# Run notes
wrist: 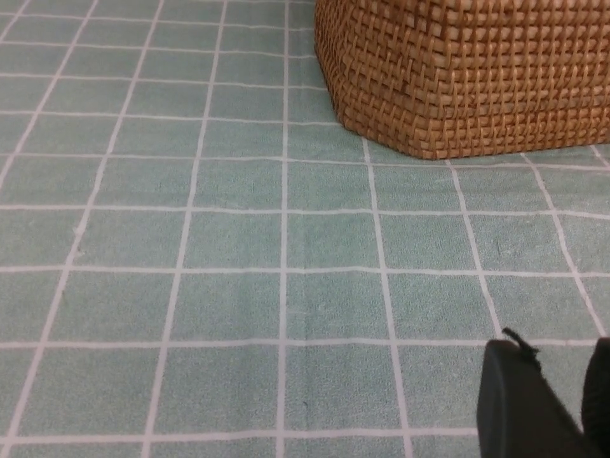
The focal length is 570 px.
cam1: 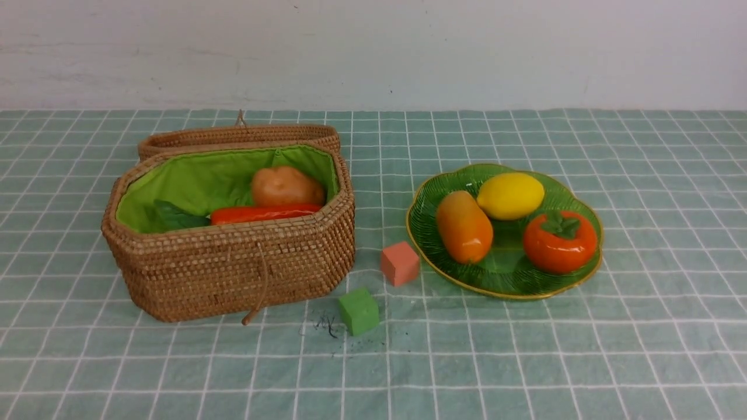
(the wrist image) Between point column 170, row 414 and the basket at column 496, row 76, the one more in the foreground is point column 170, row 414.
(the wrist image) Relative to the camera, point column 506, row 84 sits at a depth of three hundred one millimetres.
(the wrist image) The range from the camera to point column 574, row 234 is two hundred ninety-two millimetres.
